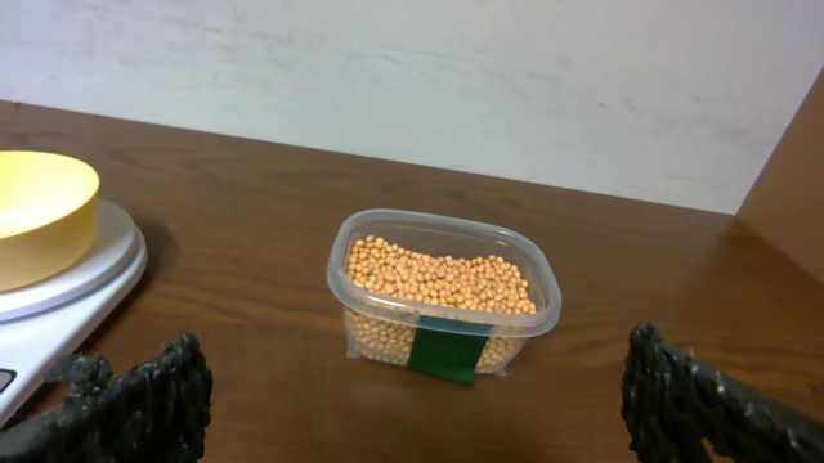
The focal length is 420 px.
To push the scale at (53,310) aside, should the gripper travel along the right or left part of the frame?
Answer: left
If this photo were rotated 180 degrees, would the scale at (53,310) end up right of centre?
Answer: yes
